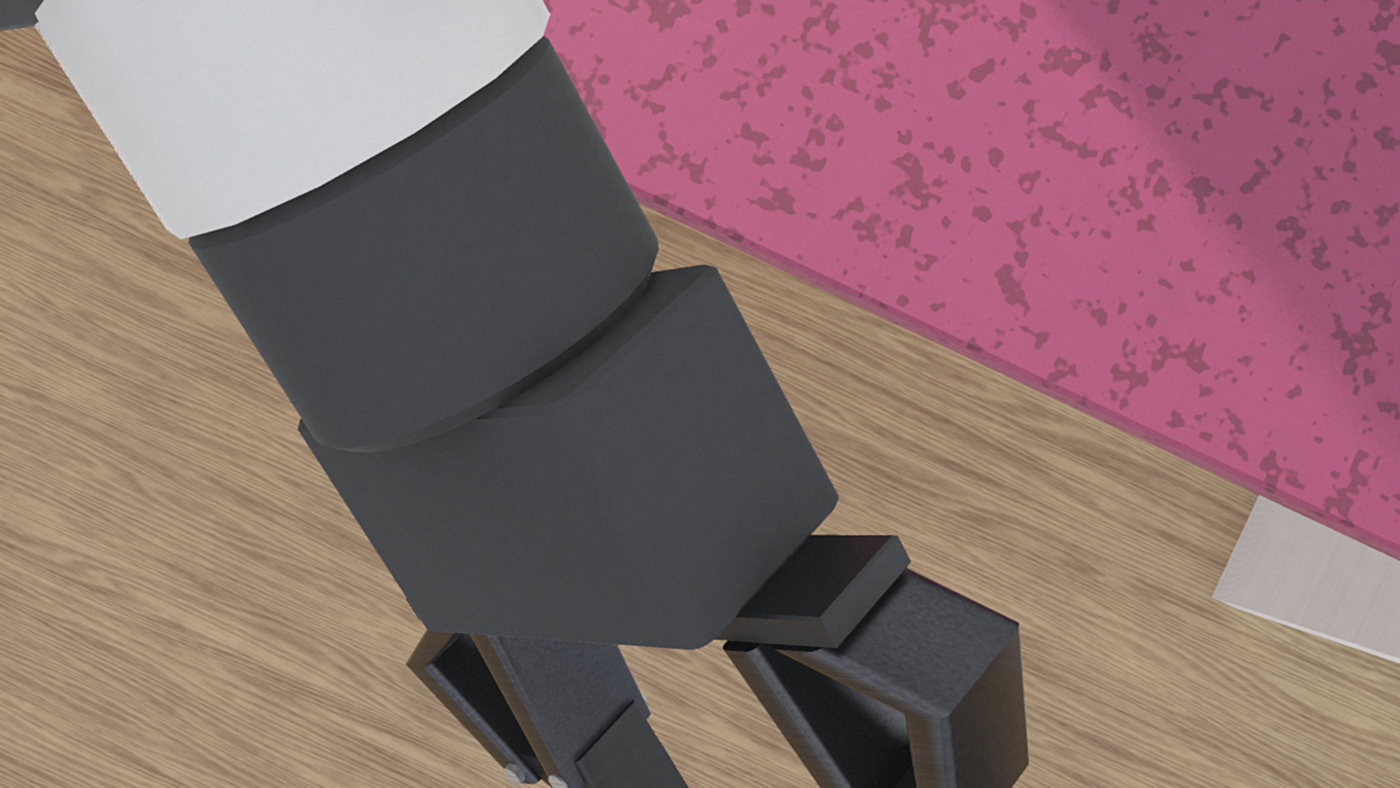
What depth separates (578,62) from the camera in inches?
24.80

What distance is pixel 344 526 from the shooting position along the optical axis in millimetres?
1474

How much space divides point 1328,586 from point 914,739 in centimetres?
101.7

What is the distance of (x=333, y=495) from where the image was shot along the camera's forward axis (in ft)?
4.839

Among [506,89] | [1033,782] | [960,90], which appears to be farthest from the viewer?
[1033,782]

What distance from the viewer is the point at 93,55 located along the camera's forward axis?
27.7 centimetres

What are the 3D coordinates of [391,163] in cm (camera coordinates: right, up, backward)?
(-4.4, 3.3, -27.9)

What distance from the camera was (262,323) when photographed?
29.6 cm

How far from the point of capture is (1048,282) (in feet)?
2.063

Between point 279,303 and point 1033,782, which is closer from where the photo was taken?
point 279,303

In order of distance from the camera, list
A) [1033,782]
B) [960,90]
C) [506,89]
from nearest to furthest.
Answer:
[506,89]
[960,90]
[1033,782]

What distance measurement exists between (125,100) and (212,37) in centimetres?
2.0

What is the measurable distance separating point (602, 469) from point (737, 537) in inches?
1.11

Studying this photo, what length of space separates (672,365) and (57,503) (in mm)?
1275

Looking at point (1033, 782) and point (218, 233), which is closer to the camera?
point (218, 233)

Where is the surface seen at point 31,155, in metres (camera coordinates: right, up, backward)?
(-0.506, 0.181, -1.479)

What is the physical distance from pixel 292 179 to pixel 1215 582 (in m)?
1.289

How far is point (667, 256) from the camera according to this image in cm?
147.8

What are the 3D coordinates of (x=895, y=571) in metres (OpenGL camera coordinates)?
(0.030, -0.027, -0.302)

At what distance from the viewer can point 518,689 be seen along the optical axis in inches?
14.36

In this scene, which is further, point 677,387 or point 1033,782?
point 1033,782

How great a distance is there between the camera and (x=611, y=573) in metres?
0.301

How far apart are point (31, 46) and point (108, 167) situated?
109mm
